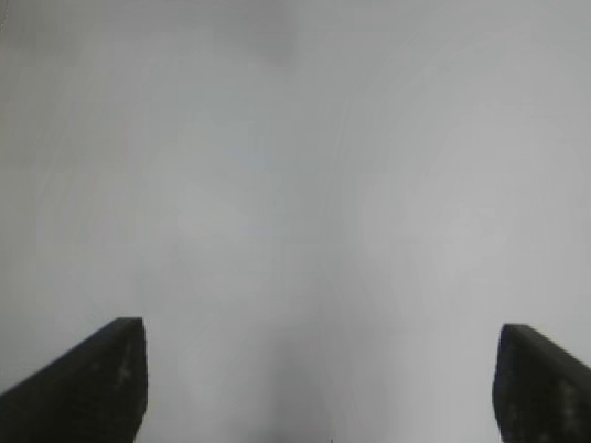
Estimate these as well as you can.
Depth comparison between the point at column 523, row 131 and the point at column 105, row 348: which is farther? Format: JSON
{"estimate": "point at column 523, row 131"}
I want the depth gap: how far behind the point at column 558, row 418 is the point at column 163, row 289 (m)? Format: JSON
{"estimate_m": 0.203}
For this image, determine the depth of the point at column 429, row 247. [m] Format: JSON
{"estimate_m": 0.283}
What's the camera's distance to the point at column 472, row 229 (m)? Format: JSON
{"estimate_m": 0.279}
